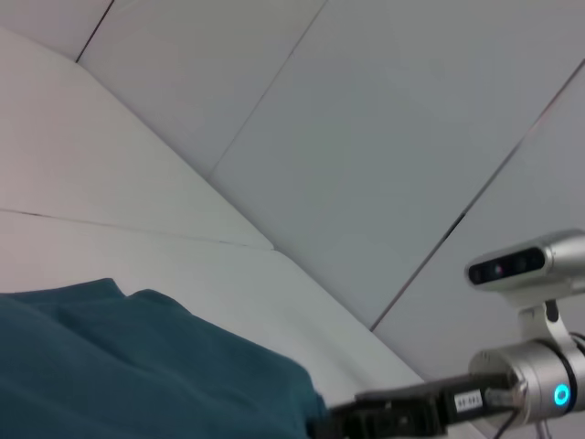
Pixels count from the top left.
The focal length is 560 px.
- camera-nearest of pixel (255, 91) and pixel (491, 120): Pixel (491, 120)
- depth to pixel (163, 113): 1007 millimetres
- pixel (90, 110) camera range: 853 millimetres
